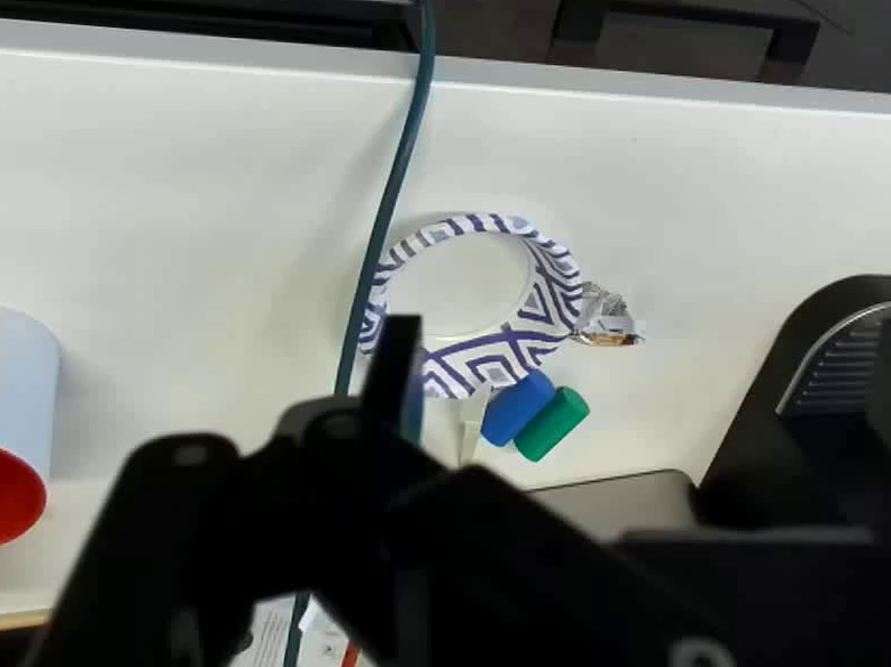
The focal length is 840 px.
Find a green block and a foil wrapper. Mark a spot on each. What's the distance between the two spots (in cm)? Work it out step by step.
Green block: at (550, 423), depth ≈ 65.3 cm
Foil wrapper: at (607, 317), depth ≈ 59.7 cm
Difference across the image ≈ 9.4 cm
Depth difference = 65.3 - 59.7 = 5.6 cm
Distance = √(difference across the image² + depth difference²) = √(9.4² + 5.6²) = 10.9 cm
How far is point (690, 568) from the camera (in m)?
0.091
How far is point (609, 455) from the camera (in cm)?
73.3
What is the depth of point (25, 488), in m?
0.460
